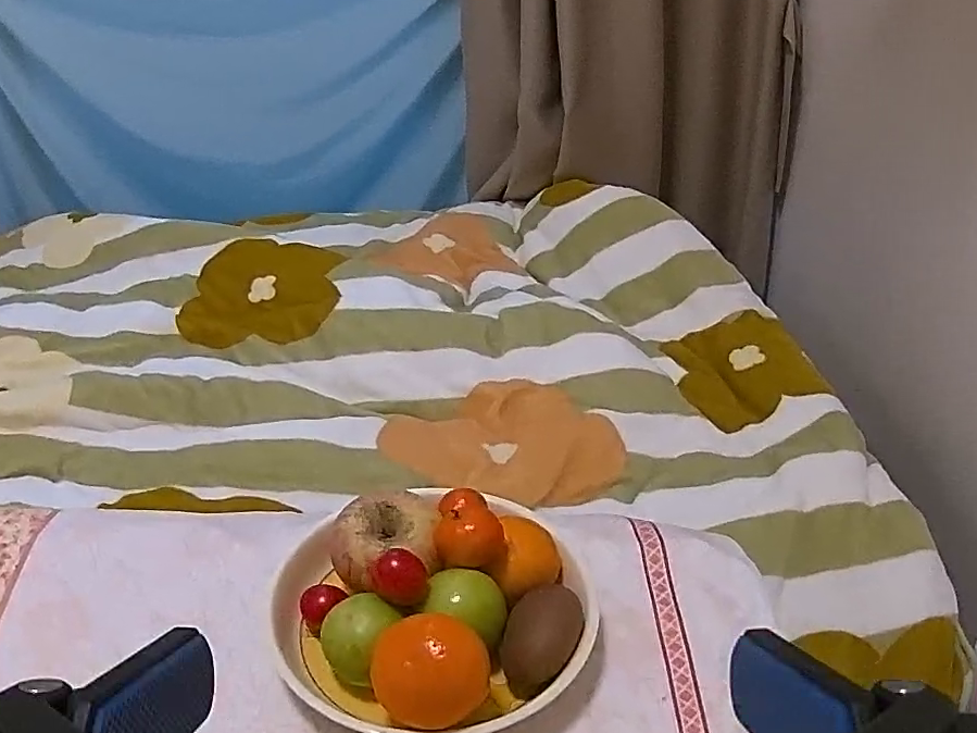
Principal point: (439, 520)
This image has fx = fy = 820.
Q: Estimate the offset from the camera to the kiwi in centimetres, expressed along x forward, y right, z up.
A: (44.3, 4.5, -10.6)
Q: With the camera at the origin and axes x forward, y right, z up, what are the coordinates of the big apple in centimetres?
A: (48.4, -4.8, -4.9)
